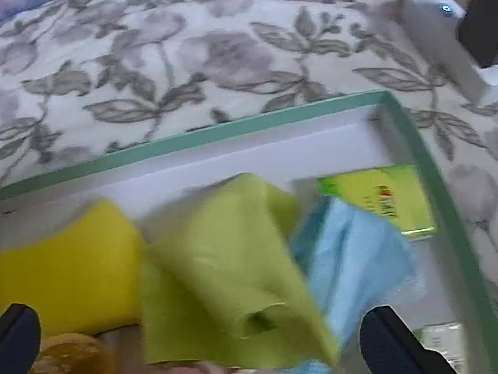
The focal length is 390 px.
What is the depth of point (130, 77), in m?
0.30
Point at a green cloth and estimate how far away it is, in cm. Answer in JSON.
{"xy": [222, 288], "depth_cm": 13.5}
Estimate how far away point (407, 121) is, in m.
0.22
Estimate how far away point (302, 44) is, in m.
0.29
